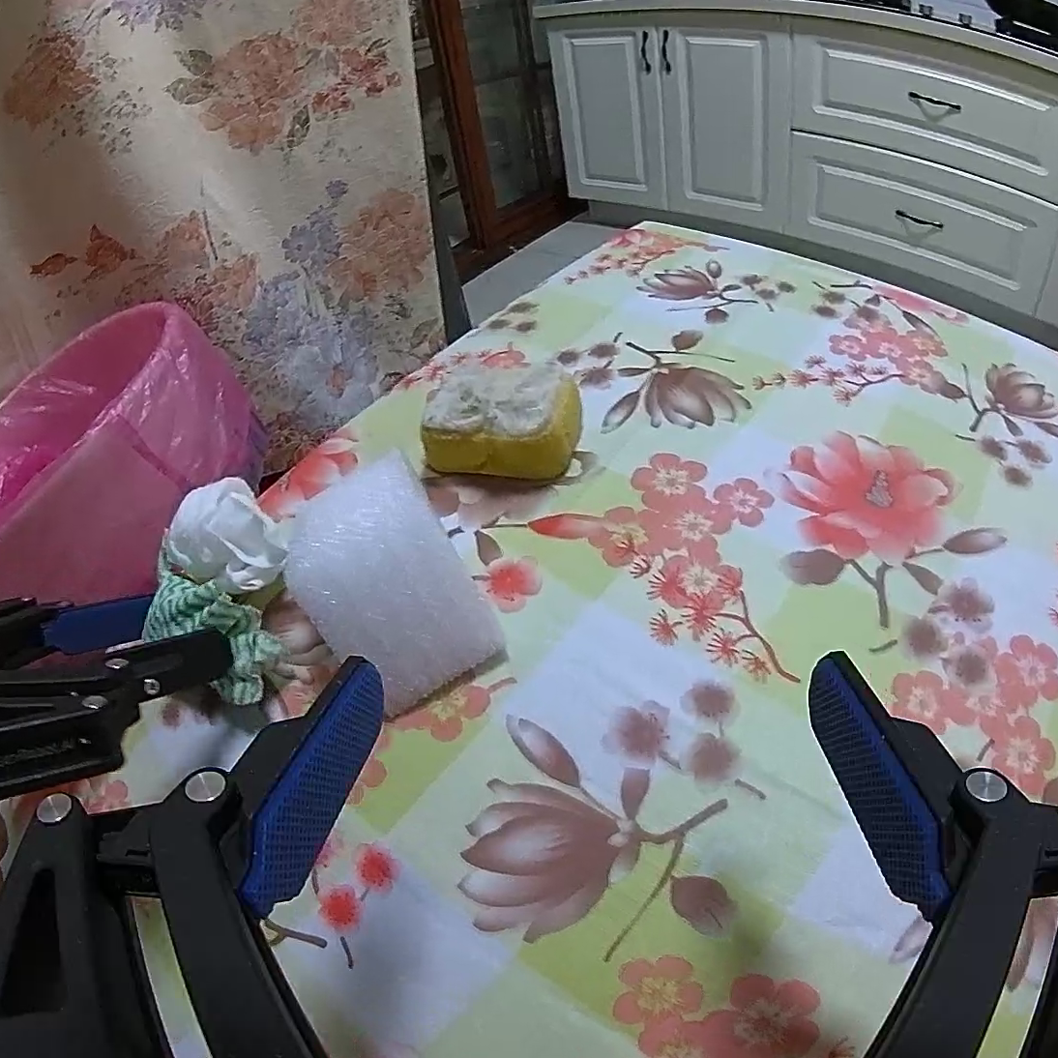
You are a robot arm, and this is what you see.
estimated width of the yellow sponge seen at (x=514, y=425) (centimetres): 7.0
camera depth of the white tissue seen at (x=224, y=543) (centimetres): 21.0
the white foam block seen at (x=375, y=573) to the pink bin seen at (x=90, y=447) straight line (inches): 7.1
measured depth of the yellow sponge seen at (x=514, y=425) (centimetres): 24.4
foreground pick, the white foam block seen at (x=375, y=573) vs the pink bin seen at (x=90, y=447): white foam block
